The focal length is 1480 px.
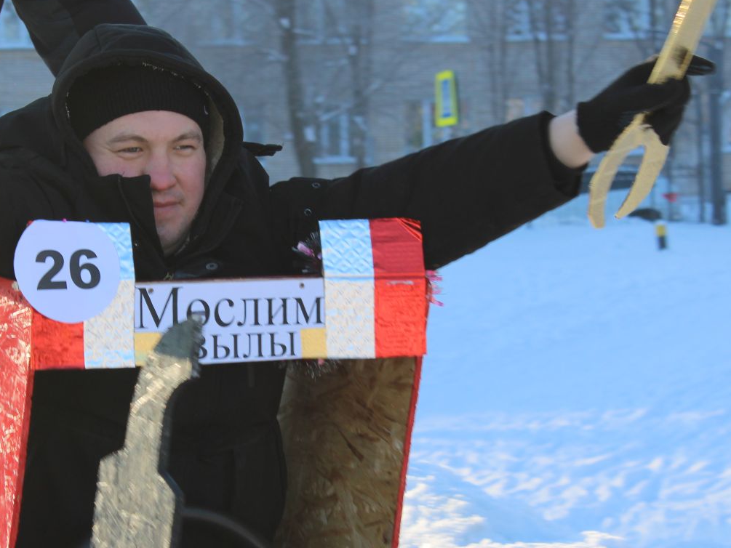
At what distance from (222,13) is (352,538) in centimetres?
2349

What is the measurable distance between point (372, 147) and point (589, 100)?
2559 cm

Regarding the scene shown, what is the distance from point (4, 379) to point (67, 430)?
345 millimetres

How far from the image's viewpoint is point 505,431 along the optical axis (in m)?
7.01

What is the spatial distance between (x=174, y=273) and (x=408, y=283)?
39cm

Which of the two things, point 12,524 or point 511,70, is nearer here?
point 12,524

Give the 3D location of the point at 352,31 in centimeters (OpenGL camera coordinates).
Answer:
(-23, 396, -2441)

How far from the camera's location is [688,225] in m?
22.4

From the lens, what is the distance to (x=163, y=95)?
2.24 metres

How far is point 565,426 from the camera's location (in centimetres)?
710

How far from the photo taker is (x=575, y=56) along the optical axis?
29328 millimetres

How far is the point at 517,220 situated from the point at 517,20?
26509 mm

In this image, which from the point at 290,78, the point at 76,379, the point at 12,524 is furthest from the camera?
the point at 290,78

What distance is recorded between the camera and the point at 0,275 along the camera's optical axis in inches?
71.0

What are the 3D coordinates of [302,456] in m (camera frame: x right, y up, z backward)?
(-0.10, -0.29, -2.36)

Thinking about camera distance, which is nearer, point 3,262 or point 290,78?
point 3,262

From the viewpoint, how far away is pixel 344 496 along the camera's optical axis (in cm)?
225

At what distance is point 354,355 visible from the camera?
6.28 ft

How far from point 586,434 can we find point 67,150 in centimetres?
506

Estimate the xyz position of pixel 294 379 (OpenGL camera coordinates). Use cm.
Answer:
(-12, -17, -242)

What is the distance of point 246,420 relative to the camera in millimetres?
2163

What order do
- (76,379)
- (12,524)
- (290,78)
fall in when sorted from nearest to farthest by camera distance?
(12,524)
(76,379)
(290,78)

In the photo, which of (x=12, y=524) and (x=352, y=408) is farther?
(x=352, y=408)
